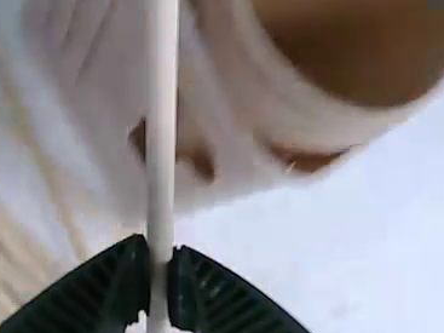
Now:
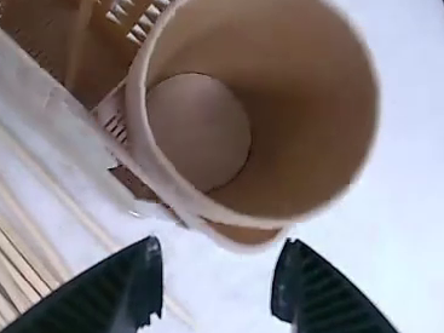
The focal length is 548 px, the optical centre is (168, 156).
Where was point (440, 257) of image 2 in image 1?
out of view
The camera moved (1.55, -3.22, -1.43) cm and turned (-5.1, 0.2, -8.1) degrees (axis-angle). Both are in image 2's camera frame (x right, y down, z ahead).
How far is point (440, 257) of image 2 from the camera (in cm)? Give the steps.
Match in image 1: out of view, so can't triangulate
Depth: about 42.7 cm
